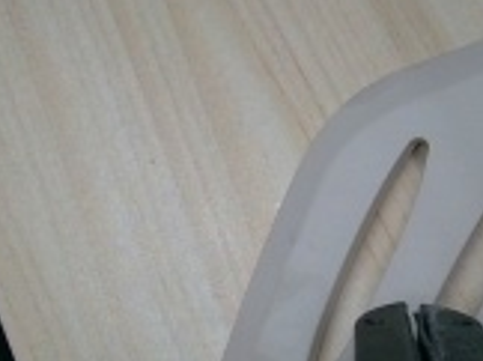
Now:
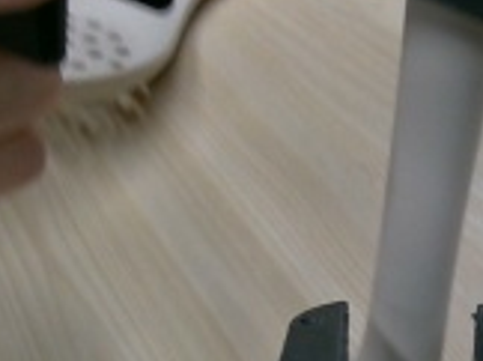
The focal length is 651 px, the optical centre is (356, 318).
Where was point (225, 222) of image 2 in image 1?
out of view
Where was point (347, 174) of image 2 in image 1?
out of view
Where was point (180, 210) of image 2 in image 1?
out of view
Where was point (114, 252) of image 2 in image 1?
out of view
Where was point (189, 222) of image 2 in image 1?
out of view
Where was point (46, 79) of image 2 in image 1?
out of view
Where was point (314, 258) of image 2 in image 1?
out of view
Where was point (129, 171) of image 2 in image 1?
out of view
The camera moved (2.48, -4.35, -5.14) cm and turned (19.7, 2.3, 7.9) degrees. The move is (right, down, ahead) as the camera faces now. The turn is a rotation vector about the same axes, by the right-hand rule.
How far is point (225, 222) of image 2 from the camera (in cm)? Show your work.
Match in image 1: out of view, so can't triangulate
Estimated depth ≈ 22.7 cm
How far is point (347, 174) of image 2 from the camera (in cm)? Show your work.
Match in image 1: out of view, so can't triangulate
Estimated depth ≈ 22.7 cm
